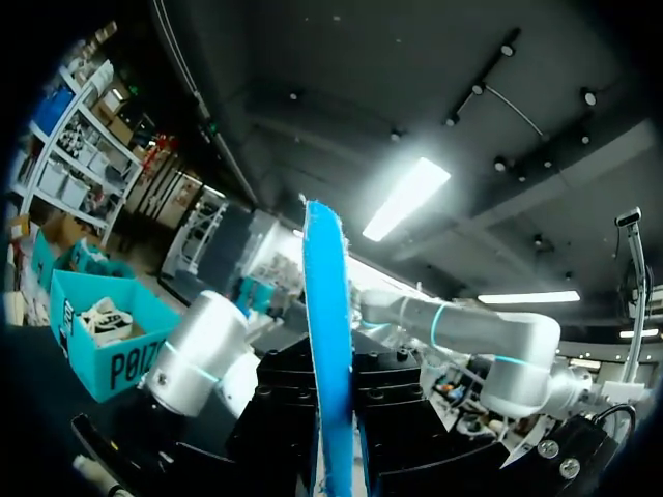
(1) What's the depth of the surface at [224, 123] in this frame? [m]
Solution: 2.775 m
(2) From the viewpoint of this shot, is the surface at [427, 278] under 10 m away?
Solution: yes
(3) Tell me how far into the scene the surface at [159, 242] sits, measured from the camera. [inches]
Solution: 118.5 in
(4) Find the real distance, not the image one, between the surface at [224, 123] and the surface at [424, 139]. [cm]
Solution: 311.5 cm
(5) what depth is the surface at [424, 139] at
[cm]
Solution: 226.7 cm
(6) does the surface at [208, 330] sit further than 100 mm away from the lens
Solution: yes
